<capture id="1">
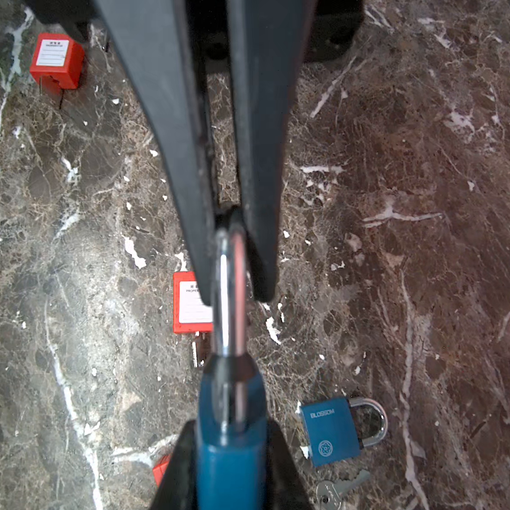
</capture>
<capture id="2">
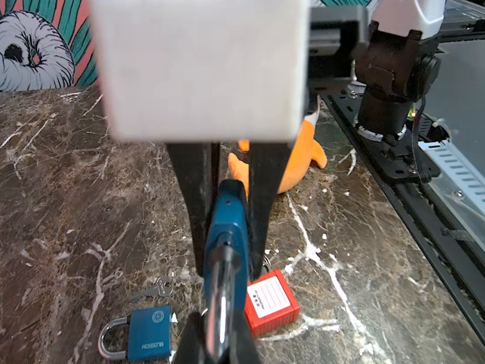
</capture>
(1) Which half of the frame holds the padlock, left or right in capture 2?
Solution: left
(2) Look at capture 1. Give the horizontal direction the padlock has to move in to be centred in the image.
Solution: left
